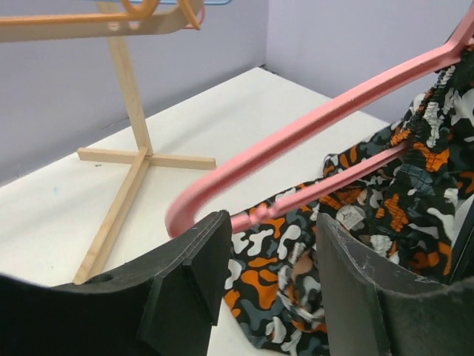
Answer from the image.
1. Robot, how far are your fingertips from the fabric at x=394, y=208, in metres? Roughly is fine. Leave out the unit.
0.20
